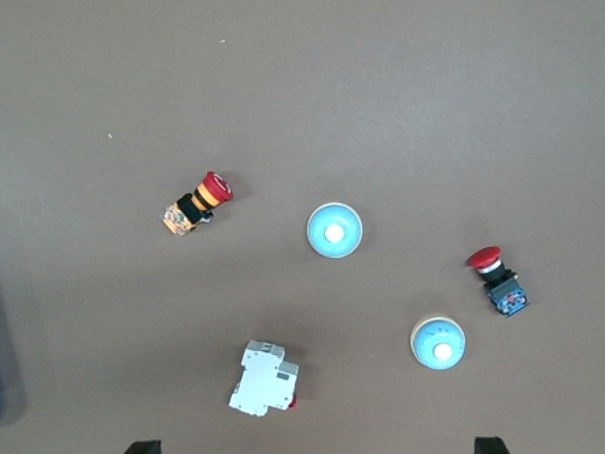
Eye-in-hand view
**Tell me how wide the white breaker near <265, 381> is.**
About 6 centimeters.

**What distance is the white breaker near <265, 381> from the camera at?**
About 61 centimeters.

